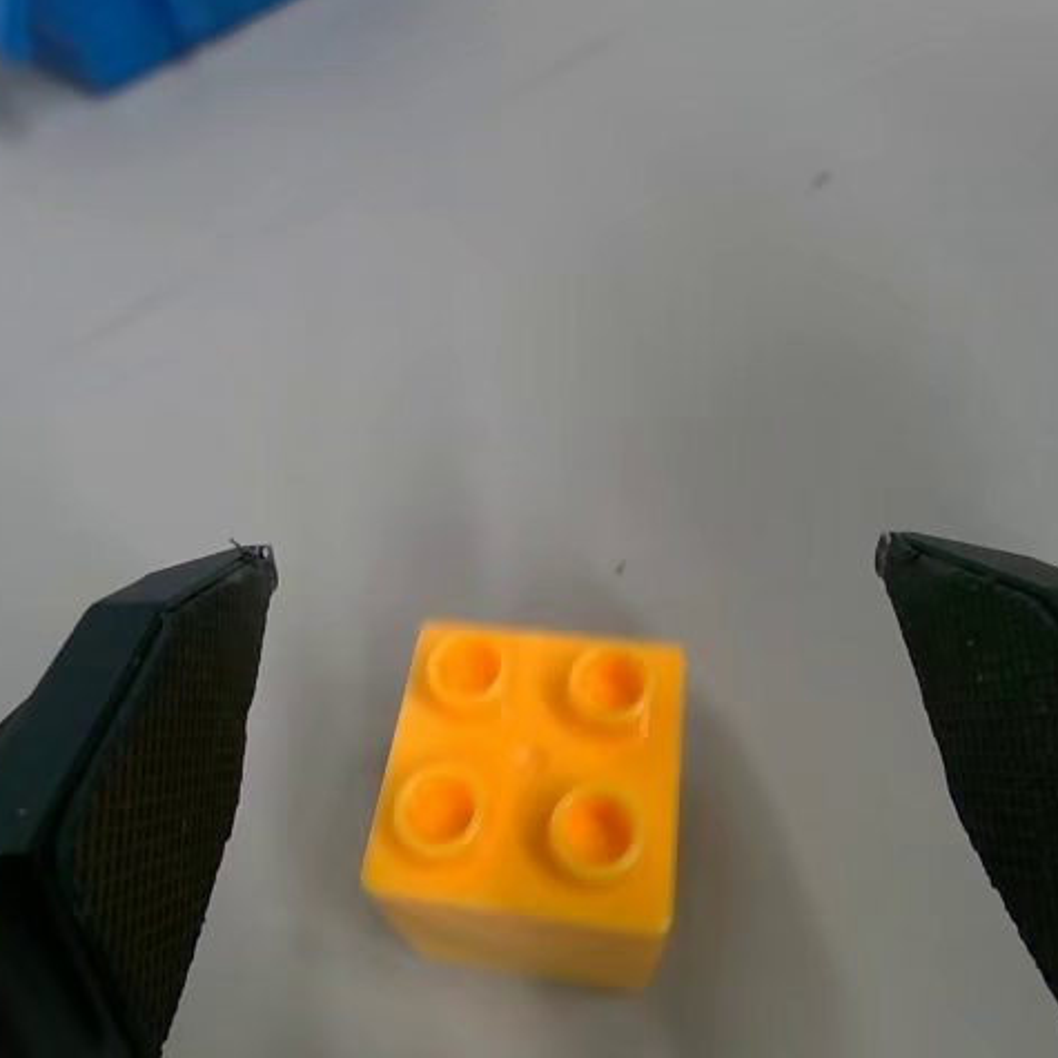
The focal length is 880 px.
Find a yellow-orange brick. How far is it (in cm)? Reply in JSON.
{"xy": [529, 798], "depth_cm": 10.7}
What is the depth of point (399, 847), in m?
0.10
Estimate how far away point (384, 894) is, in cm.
10.3
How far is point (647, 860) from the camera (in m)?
0.10
